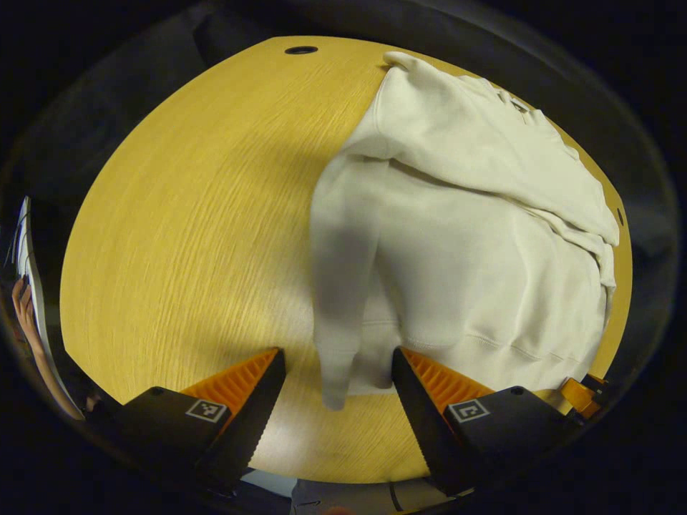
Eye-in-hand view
The camera is separated from the spot at (167,229) by 14.4 centimetres.
The depth at the spot at (254,368) is 11.6 centimetres.
The camera's distance to the spot at (273,323) comes out to 15.0 centimetres.
The estimated distance from the spot at (273,323) to the spot at (254,368) is 4.1 centimetres.
The spot at (225,213) appears at a camera distance of 15.1 centimetres.
The spot at (174,293) has a depth from the camera of 14.2 centimetres.
The estimated depth of the spot at (269,116) from the camera is 15.8 centimetres.
The camera's distance to the spot at (376,388) comes out to 15.2 centimetres.
